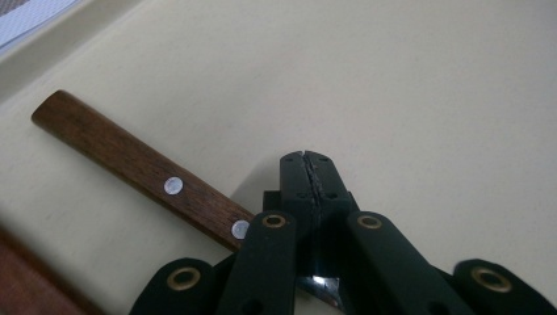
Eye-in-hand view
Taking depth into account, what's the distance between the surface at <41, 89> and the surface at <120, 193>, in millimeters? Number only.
57
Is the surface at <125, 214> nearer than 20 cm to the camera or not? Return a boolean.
True
